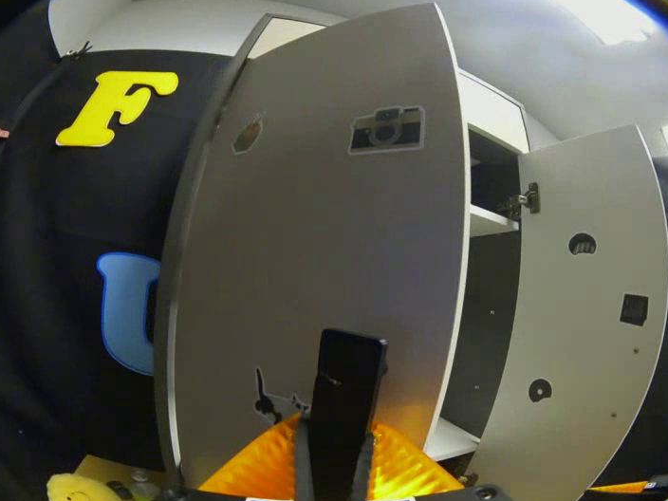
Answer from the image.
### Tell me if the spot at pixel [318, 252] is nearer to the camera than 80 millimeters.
no

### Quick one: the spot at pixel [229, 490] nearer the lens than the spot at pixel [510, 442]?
yes

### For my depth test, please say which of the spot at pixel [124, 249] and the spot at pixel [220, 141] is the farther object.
spot at pixel [124, 249]

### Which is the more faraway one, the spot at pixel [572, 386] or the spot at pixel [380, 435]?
spot at pixel [572, 386]

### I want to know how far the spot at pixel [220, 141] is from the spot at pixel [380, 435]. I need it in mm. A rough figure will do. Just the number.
317

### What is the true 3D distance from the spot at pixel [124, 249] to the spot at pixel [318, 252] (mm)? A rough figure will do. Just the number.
619

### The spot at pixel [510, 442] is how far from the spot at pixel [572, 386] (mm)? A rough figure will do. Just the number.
164

